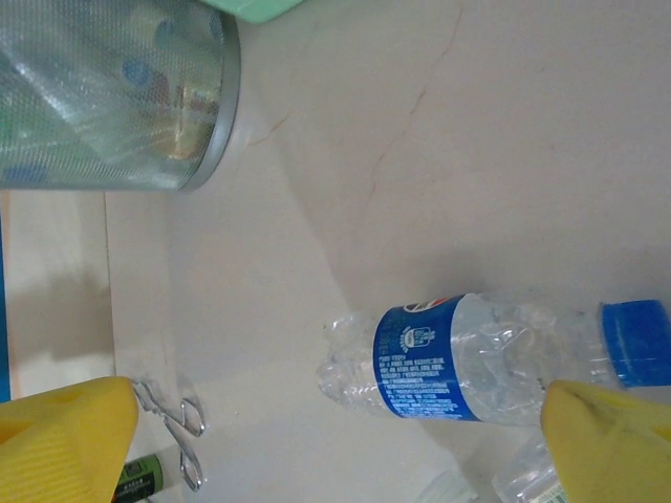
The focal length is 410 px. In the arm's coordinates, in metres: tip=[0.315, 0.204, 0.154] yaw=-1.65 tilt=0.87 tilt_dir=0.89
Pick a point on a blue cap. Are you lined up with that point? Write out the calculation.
Blue cap: pixel (636, 327)
Spot straight below the gripper: (512, 333)
Gap right in the image ~ 0.039 m
Gap up in the image ~ 0.007 m
Image right, in the arm's axes = (cos(yaw), sin(yaw)) = (cos(-1.65), sin(-1.65)) = (-0.079, -0.997)
Image up, in the arm's axes = (-sin(yaw), cos(yaw)) = (0.997, -0.079)
Move = gap right * image right + gap up * image up = 0.039 * (-0.079, -0.997) + 0.007 * (0.997, -0.079) = (0.004, -0.039) m
New position = tip + move = (0.315, 0.204) + (0.004, -0.039) = (0.319, 0.165) m
Distance to move = sqrt(0.004**2 + (-0.039)**2) = 0.039 m
Lined up (within 0.02 m)? 0.039 >= 0.02, so no
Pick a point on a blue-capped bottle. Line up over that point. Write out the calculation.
Blue-capped bottle: pixel (474, 356)
Spot straight below the gripper: (512, 333)
Gap right in the image ~ -0.012 m
Gap up in the image ~ -0.010 m
Image right, in the arm's axes = (cos(yaw), sin(yaw)) = (cos(-1.65), sin(-1.65)) = (-0.079, -0.997)
Image up, in the arm's axes = (-sin(yaw), cos(yaw)) = (0.997, -0.079)
Move = gap right * image right + gap up * image up = -0.012 * (-0.079, -0.997) + (-0.010) * (0.997, -0.079) = (-0.009, 0.013) m
New position = tip + move = (0.315, 0.204) + (-0.009, 0.013) = (0.306, 0.217) m
Distance to move = sqrt((-0.009)**2 + 0.013**2) = 0.016 m
Lined up already (within 0.02 m)? 0.016 < 0.02, so yes
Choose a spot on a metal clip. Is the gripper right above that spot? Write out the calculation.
Metal clip: pixel (192, 419)
Spot straight below the gripper: (512, 333)
Gap right in the image ~ -0.369 m
Gap up in the image ~ -0.162 m
Image right, in the arm's axes = (cos(yaw), sin(yaw)) = (cos(-1.65), sin(-1.65)) = (-0.079, -0.997)
Image up, in the arm's axes = (-sin(yaw), cos(yaw)) = (0.997, -0.079)
Move = gap right * image right + gap up * image up = -0.369 * (-0.079, -0.997) + (-0.162) * (0.997, -0.079) = (-0.132, 0.381) m
New position = tip + move = (0.315, 0.204) + (-0.132, 0.381) = (0.183, 0.585) m
Distance to move = sqrt((-0.132)**2 + 0.381**2) = 0.403 m
Lined up (within 0.02 m)? 0.403 >= 0.02, so no
